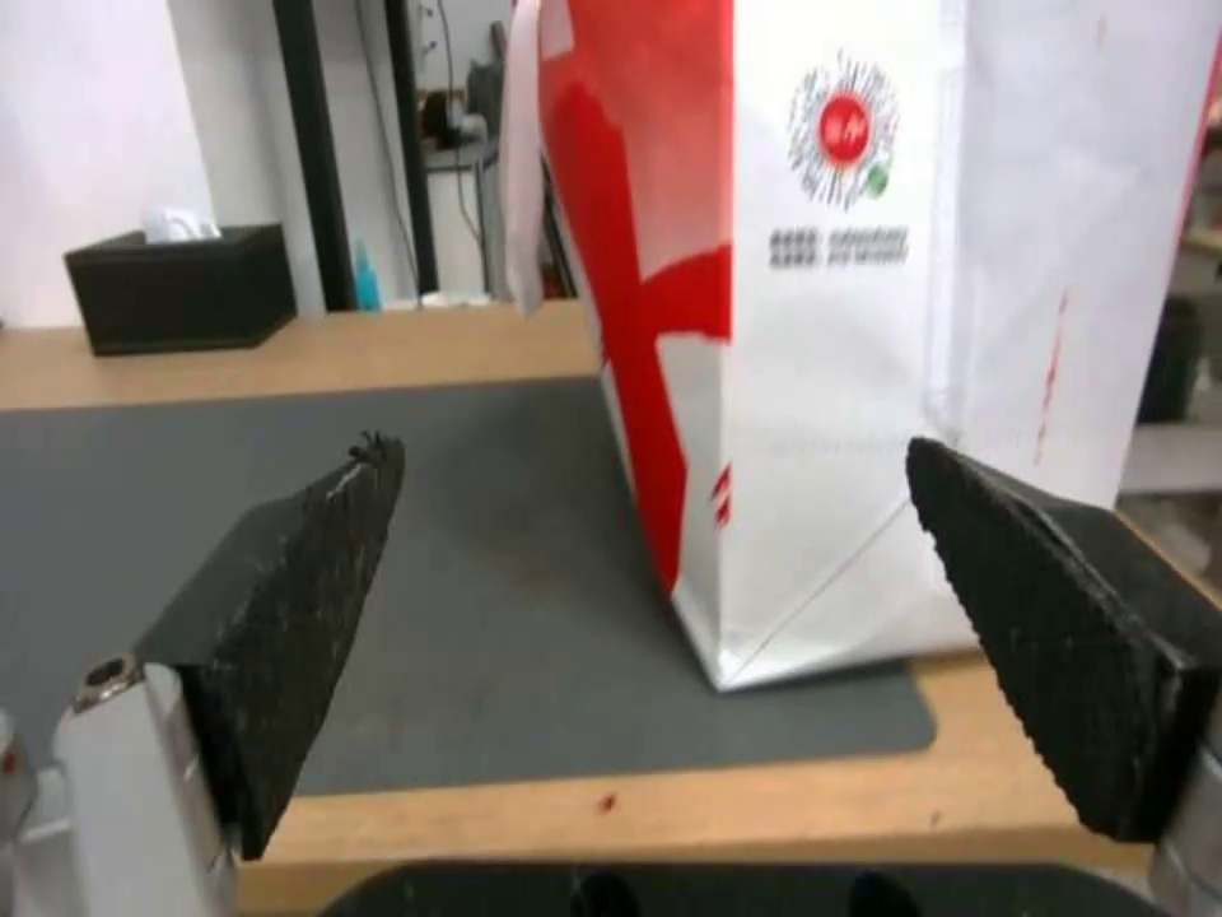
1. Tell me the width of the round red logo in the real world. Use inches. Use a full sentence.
The round red logo is roughly 0.8 inches across.
